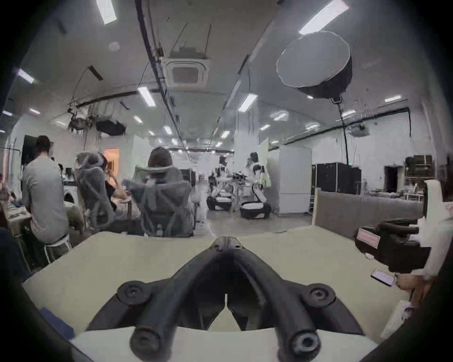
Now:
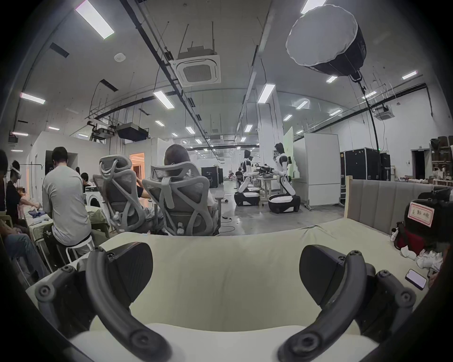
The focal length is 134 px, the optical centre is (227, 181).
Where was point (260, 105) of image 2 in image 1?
[240, 113]
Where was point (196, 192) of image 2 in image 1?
[178, 195]
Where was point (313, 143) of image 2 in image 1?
[287, 155]
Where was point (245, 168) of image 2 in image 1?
[220, 174]
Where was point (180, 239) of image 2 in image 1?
[160, 240]
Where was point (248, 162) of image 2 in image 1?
[222, 168]
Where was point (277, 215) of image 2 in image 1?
[248, 220]
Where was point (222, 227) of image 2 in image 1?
[196, 229]
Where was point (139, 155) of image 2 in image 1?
[114, 150]
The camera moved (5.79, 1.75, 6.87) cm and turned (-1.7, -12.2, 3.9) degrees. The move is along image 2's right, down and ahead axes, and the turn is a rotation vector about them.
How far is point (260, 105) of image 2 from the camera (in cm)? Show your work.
Same point in image 1: (240, 113)
Lens distortion: too large to triangulate
Depth by eye ≈ 549.5 cm
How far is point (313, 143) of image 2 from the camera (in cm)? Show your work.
Same point in image 1: (287, 155)
Lens distortion: too large to triangulate
Depth by eye ≈ 258.8 cm
